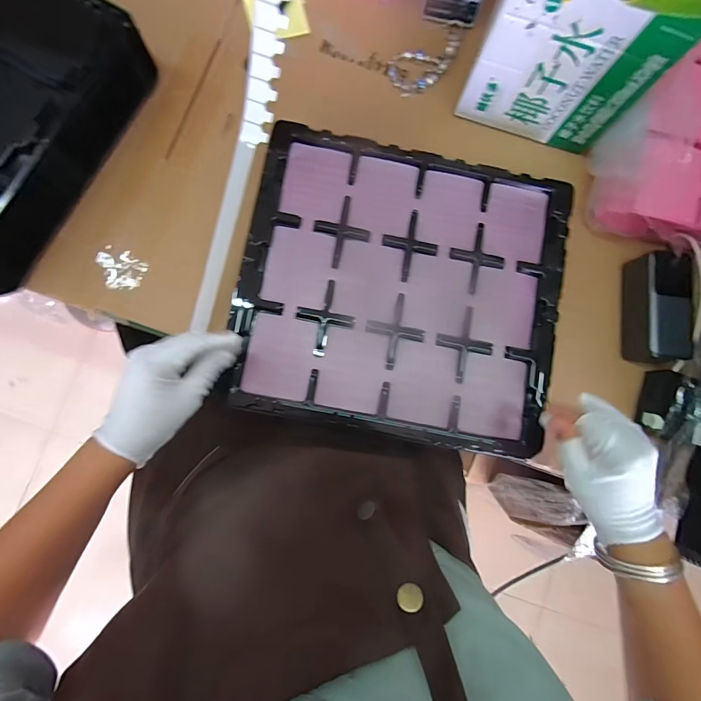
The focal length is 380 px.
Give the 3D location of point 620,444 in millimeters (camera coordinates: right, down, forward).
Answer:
(230, 80, 324)

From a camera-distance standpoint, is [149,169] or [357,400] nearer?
[357,400]

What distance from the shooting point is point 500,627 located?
9.97 inches

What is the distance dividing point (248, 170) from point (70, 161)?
206 mm

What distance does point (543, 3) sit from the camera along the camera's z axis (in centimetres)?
35.6

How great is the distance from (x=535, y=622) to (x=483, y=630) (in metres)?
1.325

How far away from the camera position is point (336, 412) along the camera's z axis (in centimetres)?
42.1

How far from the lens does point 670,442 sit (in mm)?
460

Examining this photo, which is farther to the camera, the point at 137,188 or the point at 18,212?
the point at 137,188

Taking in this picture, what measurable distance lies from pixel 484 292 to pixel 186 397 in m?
0.345

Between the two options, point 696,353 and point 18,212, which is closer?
point 18,212

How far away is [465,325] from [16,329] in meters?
1.310

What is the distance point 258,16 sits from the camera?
352 mm

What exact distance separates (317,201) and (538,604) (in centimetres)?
142.9

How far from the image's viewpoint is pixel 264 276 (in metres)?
0.442

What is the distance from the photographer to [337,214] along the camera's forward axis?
0.455 metres

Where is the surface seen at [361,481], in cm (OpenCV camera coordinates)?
(1.0, 11.4, 33.2)

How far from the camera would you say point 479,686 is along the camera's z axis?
0.698 feet

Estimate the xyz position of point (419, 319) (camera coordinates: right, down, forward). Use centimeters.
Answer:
(8.0, -3.6, 44.5)

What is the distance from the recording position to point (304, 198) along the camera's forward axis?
17.77 inches

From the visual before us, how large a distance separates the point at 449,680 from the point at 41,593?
1.118 ft
